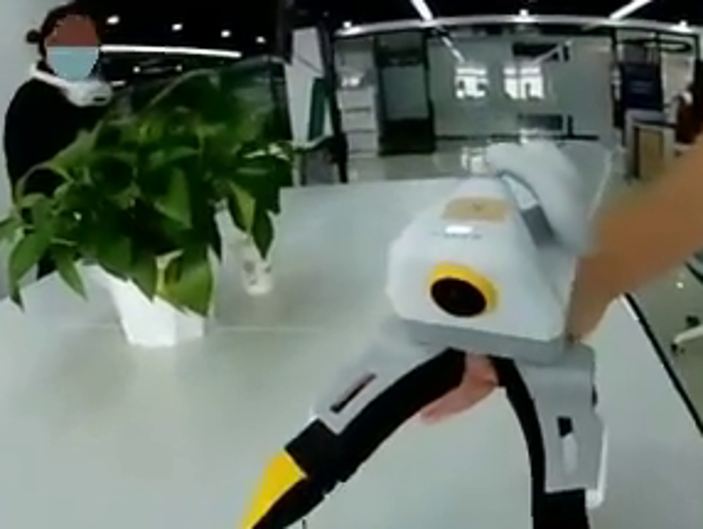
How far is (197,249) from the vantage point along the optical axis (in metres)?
0.57

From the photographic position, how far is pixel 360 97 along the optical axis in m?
5.92

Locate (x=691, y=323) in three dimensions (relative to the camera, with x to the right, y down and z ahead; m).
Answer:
(1.638, 0.230, 2.092)

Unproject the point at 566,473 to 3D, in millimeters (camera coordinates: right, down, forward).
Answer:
(86, 80, 180)

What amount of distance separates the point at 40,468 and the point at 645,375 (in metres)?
0.62

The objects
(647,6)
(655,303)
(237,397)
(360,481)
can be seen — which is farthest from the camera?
(647,6)

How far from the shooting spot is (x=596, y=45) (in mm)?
5286

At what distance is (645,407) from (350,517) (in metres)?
0.30

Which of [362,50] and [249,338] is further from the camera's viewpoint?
[362,50]

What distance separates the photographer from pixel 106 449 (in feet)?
1.44

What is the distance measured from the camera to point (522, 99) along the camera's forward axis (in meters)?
5.67

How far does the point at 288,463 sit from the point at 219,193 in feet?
1.36

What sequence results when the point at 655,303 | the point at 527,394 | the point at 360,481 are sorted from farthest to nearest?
1. the point at 655,303
2. the point at 360,481
3. the point at 527,394

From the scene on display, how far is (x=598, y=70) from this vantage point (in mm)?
5368

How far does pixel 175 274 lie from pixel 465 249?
1.459 ft

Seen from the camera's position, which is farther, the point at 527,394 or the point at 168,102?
the point at 168,102

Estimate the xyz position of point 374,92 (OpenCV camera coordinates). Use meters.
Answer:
(0.294, -2.035, 5.900)

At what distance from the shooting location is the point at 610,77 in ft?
17.59

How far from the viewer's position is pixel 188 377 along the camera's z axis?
1.866 feet

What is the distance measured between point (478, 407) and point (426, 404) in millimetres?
236

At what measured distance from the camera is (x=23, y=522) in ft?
1.09

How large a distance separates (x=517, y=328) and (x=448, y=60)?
6.10m

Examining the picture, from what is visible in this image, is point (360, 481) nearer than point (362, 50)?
Yes
